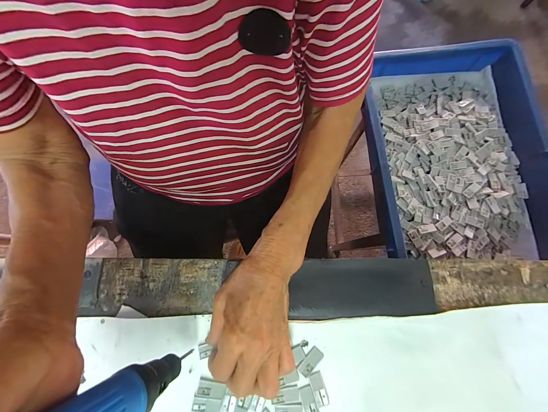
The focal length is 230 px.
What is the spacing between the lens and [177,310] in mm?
250

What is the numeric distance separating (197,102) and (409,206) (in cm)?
37.5

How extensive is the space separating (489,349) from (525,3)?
2230 millimetres

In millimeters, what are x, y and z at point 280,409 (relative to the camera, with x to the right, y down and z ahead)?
(7, 199, 228)

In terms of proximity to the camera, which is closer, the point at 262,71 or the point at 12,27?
the point at 12,27

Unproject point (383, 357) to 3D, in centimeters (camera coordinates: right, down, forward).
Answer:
(11.2, 15.4, 23.7)

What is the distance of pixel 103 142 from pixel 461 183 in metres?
0.52

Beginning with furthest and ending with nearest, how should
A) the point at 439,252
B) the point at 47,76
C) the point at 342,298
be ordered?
1. the point at 439,252
2. the point at 342,298
3. the point at 47,76

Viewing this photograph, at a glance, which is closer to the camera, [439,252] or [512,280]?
[512,280]

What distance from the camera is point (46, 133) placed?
0.713ft

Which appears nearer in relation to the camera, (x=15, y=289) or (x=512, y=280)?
(x=15, y=289)

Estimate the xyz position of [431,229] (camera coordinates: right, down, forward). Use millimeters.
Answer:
(266, 39, 396)

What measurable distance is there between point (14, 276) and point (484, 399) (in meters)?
0.42

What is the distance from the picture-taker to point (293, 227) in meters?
0.22

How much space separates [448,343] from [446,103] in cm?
45.0

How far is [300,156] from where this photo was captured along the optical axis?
0.832ft

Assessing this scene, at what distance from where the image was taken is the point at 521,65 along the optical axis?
0.45 m

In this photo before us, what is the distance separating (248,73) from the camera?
0.635ft

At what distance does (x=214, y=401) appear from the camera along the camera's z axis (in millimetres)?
228

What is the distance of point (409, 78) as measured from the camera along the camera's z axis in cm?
51.4

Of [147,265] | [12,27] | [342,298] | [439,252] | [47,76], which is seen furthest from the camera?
[439,252]

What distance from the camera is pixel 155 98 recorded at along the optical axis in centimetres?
18.9

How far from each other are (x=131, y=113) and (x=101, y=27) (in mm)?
62
